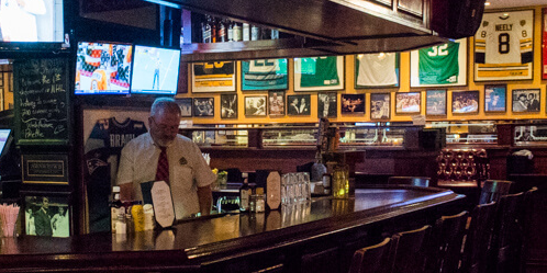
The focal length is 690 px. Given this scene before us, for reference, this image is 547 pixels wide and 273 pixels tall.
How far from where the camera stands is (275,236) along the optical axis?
3.02m

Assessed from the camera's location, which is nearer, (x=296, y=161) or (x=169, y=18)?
(x=169, y=18)

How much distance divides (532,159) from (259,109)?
5.84m

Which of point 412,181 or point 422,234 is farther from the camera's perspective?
point 412,181

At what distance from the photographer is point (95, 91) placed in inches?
193

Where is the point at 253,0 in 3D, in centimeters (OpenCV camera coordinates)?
(-11, -73, 371)

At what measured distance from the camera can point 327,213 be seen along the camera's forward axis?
12.4 ft

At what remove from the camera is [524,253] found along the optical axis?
4.88 metres

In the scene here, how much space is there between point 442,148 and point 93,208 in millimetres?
4110

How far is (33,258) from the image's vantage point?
7.96 feet

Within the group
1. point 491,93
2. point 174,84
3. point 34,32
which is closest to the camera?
point 34,32

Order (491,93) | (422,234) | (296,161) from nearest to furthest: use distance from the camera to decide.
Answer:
1. (422,234)
2. (296,161)
3. (491,93)

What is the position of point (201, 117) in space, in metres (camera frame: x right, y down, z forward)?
(-1.38, -0.36, 13.19)

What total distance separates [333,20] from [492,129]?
6.63 m

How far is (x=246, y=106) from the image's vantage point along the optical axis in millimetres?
12759

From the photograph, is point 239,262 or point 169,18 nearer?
point 239,262

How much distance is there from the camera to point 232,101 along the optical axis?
1286 centimetres

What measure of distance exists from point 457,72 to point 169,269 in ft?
31.2

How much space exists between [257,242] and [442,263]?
1100 mm

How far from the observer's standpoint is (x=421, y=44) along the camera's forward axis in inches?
226

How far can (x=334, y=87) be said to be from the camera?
39.6 ft

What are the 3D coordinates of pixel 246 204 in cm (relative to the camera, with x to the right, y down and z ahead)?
(-15, 38, 377)

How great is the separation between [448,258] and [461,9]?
8.34 ft
